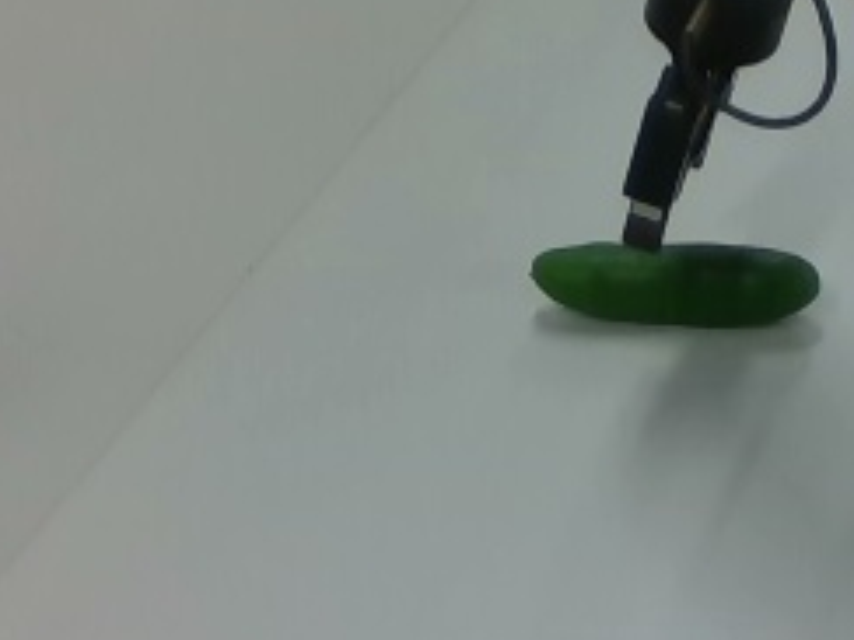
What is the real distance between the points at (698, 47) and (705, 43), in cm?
0.4
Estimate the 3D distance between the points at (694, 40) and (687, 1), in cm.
2.1
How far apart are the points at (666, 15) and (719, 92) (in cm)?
5.6
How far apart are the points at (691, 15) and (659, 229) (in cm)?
12.5
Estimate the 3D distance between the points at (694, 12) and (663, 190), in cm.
9.3
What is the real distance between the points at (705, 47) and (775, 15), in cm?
3.9
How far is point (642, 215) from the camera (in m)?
1.146
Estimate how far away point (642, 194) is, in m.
1.116
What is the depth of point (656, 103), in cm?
109.2
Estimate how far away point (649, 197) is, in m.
1.116
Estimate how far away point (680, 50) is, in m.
1.102
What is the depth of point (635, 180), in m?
1.113
